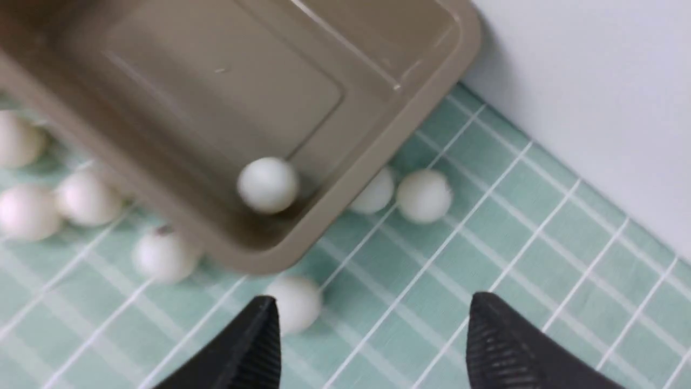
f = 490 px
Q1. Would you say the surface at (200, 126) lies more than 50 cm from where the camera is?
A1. No.

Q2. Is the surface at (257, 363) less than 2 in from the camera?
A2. No.

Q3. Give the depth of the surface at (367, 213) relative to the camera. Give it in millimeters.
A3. Around 363 mm.

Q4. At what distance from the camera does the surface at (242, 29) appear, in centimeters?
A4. I'd say 40.4 cm.

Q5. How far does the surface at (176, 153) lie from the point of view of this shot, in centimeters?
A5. Somewhere near 37.4 cm.

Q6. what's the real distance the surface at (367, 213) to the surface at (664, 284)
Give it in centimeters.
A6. Close to 24.6 cm.

